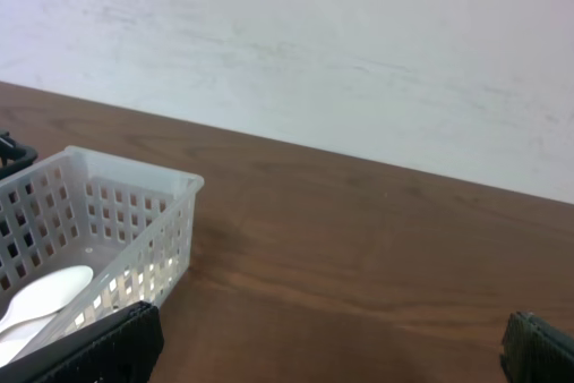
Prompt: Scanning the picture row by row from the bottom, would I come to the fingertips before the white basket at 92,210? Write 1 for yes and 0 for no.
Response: 1

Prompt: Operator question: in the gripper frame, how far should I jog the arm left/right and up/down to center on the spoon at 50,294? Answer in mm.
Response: 216 left, 110 down

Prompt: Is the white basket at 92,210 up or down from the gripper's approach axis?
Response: down

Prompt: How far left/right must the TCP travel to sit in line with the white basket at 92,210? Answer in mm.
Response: 216 left

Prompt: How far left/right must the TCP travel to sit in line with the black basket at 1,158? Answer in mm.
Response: 270 left

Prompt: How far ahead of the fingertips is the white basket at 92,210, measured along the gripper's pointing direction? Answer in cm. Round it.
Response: 22

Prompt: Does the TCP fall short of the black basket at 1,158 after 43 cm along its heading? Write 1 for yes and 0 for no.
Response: 0

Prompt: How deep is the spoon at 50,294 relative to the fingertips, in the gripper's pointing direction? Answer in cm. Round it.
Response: 15

